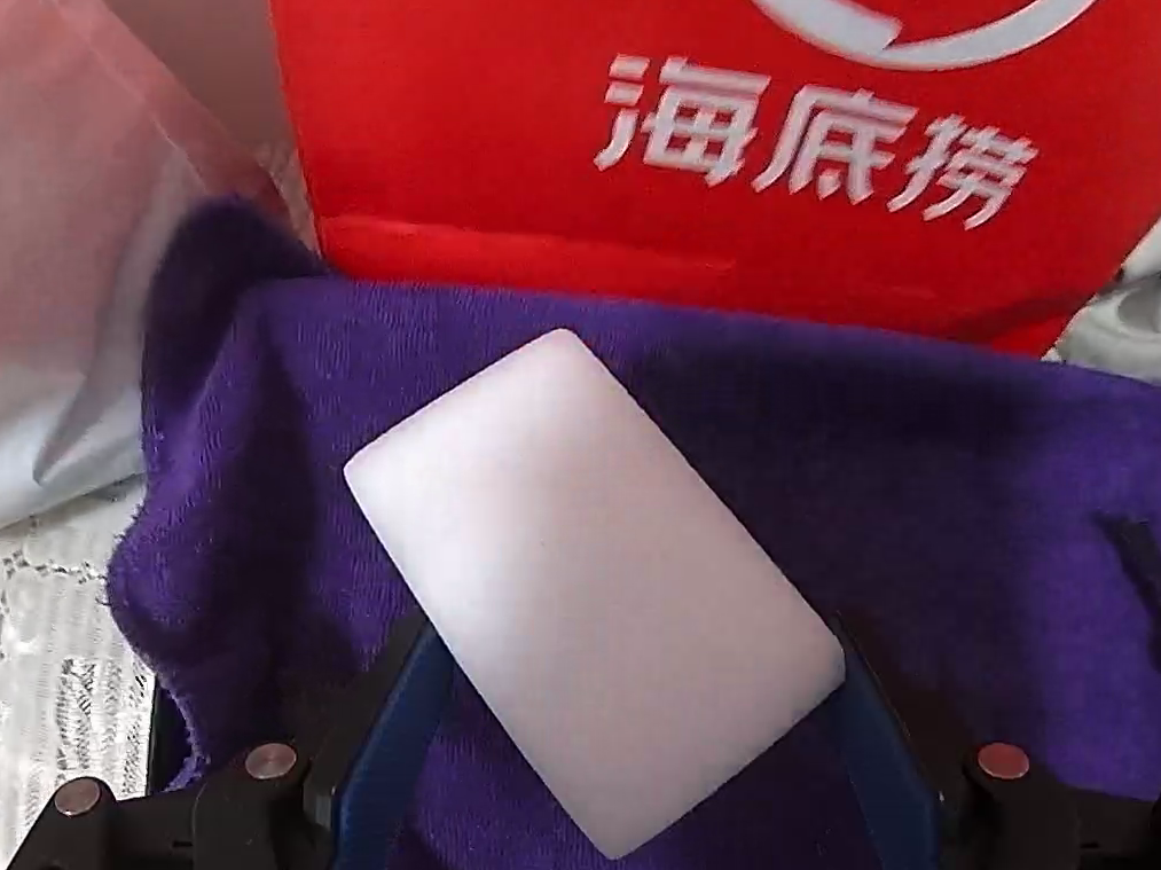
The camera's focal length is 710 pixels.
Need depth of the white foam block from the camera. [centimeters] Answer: 10.5cm
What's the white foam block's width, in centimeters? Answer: 4.8cm
